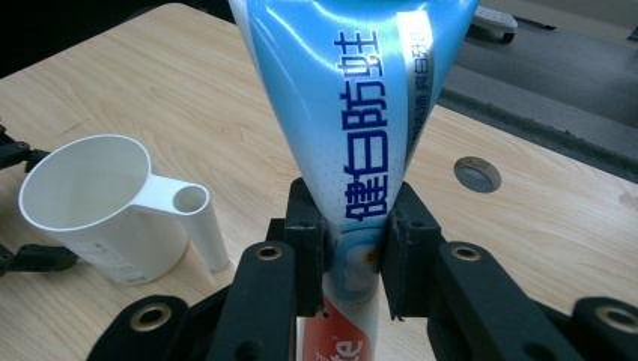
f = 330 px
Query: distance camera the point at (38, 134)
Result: 35.4 cm.
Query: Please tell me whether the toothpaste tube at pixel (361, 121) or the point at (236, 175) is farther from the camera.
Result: The point at (236, 175).
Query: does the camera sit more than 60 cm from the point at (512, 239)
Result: No.
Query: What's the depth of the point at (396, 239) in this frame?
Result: 7.8 cm.
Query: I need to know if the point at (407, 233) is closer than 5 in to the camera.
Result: Yes.
